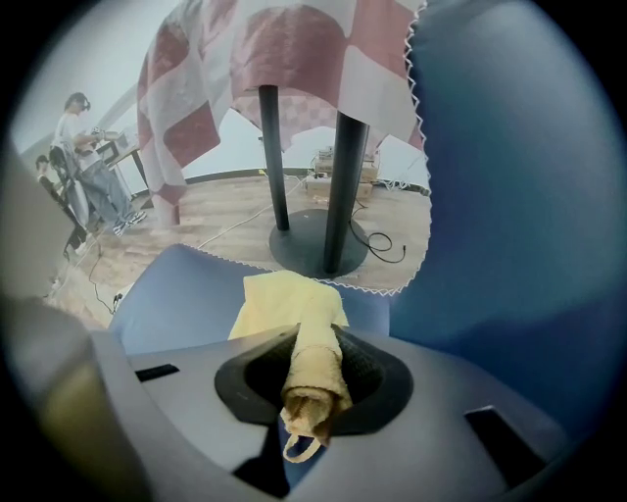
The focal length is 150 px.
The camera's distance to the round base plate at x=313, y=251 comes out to 0.794 m.
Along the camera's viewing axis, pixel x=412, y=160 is 1.216 m out.
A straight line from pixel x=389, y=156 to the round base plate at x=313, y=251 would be 1.279 m long.
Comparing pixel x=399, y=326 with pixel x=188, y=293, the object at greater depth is pixel x=188, y=293.
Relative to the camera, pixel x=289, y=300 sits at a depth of 0.116 m.
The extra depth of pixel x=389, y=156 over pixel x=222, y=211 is 0.186 m.
